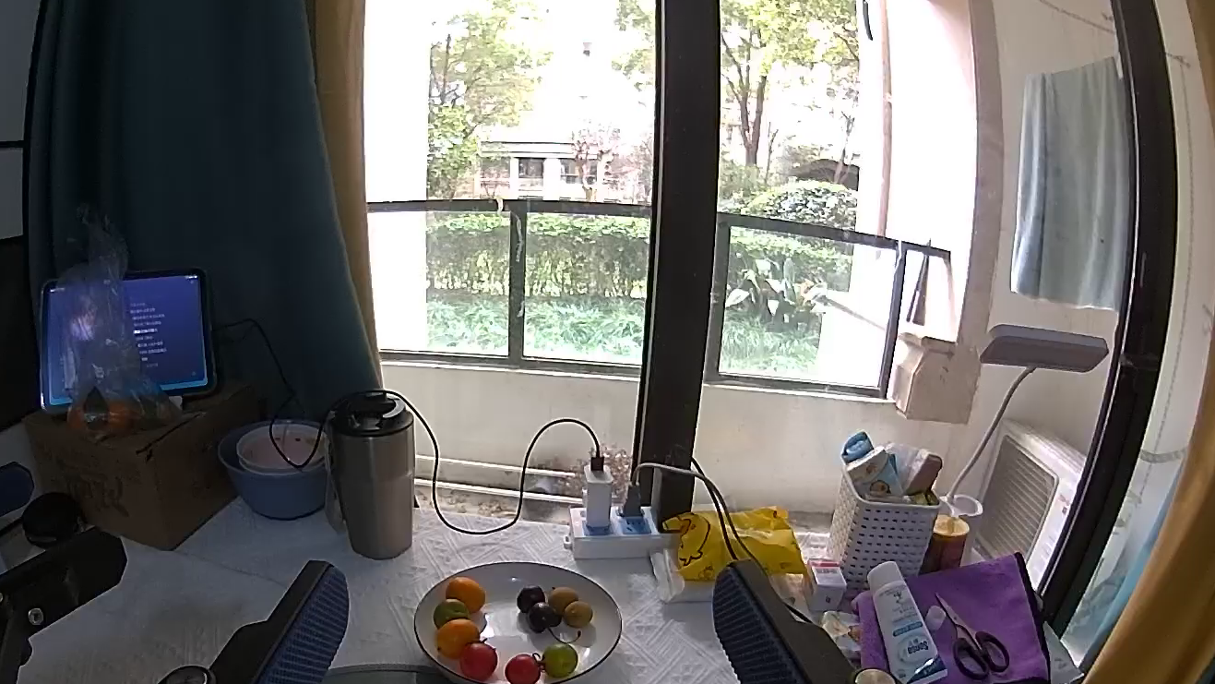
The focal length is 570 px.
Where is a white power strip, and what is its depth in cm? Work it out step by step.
Location: (622, 543)
Endpoints: (568, 533), (659, 531)
Span in the image = sqrt((659 - 568)**2 + (533 - 531)**2) = 91 px
Actual span ~ 10.1 cm
Depth = focal length * actual span / span in the image = 570 * 10.1 / 91 = 63.3 cm
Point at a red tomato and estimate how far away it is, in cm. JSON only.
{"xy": [479, 660], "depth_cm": 41.2}
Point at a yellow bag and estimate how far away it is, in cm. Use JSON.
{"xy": [766, 534], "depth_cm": 52.5}
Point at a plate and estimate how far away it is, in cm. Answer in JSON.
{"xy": [499, 618], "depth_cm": 49.8}
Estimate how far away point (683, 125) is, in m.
0.558
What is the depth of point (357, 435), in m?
0.535
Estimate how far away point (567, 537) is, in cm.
64.4
